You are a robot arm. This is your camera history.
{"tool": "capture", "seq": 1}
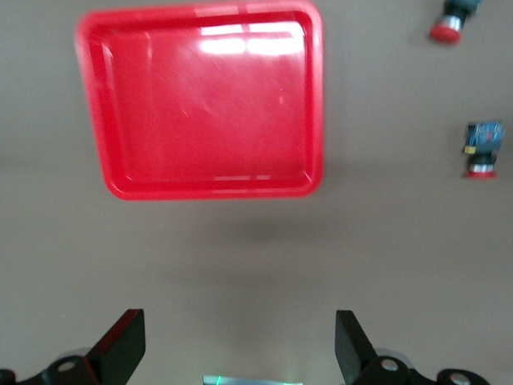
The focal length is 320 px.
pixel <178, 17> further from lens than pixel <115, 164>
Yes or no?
no
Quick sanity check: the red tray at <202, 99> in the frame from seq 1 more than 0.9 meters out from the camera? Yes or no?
no
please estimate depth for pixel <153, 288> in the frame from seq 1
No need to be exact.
0.59 meters
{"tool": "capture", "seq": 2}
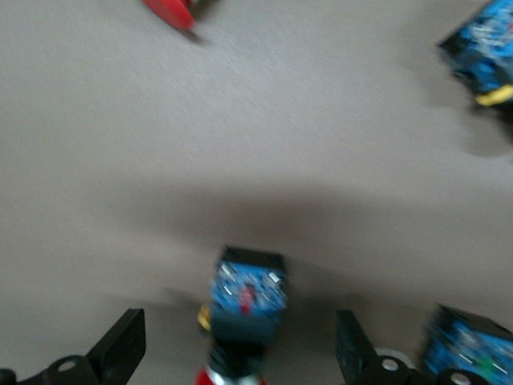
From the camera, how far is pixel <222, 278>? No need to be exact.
0.17 meters
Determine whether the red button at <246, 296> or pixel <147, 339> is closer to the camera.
the red button at <246, 296>
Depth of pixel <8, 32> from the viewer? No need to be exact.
0.17 meters
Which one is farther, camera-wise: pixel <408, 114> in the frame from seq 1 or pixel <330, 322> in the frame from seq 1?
pixel <330, 322> in the frame from seq 1
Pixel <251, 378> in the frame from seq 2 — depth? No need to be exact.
0.18 meters
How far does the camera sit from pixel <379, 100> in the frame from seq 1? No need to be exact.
0.45 meters
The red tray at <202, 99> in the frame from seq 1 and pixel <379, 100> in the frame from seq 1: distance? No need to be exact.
0.25 meters
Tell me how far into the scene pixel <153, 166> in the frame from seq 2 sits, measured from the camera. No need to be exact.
0.18 meters
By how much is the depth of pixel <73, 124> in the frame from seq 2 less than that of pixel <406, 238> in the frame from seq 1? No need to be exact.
0.34 meters
